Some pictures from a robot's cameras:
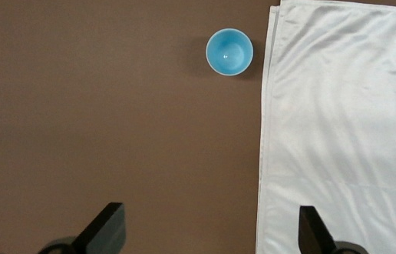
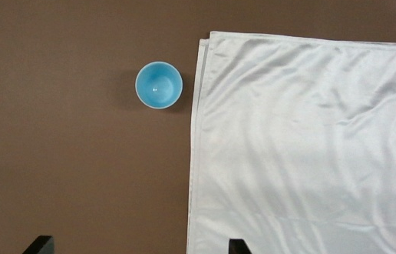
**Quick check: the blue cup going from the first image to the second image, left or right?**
left

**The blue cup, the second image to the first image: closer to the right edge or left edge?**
right edge

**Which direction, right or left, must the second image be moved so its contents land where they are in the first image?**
right

